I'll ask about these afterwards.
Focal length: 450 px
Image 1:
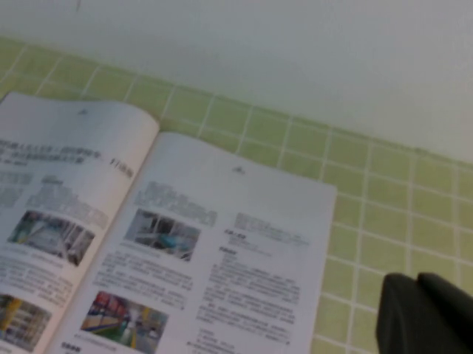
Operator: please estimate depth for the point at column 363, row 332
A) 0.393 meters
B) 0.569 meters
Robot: A
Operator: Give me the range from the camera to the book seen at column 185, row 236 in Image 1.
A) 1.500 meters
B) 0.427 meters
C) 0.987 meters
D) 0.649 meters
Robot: B
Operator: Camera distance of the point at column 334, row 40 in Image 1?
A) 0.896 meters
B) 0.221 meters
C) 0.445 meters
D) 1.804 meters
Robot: C
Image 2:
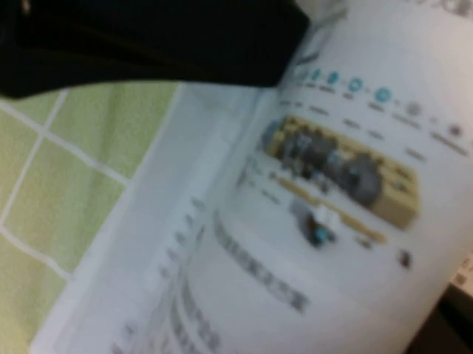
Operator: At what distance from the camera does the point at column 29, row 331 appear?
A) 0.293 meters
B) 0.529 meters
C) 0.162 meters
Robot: C
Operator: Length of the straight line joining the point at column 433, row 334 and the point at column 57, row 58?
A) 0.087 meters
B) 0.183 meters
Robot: A
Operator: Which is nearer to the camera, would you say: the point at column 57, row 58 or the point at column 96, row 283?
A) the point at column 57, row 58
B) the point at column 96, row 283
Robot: A
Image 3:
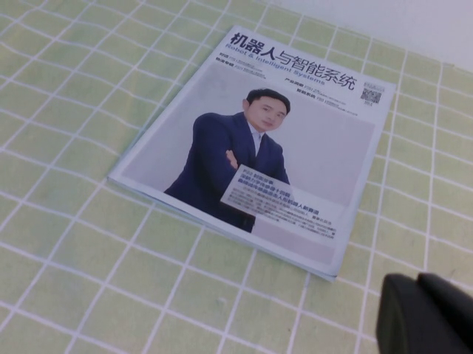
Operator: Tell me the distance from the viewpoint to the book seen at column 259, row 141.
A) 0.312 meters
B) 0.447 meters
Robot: B
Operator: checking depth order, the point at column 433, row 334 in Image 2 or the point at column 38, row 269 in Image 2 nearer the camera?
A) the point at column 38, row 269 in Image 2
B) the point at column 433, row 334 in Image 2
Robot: B
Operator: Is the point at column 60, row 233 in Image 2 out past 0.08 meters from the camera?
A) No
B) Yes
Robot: B
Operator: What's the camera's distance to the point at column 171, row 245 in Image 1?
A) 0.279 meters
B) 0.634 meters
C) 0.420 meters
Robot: C
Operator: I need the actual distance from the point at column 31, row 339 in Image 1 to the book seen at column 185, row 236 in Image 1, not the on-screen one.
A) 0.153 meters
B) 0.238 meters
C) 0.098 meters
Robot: A
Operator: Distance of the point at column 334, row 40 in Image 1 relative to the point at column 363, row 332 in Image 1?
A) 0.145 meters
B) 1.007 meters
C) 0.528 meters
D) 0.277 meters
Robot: D
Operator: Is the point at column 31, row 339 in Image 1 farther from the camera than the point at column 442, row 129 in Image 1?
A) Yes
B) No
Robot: B
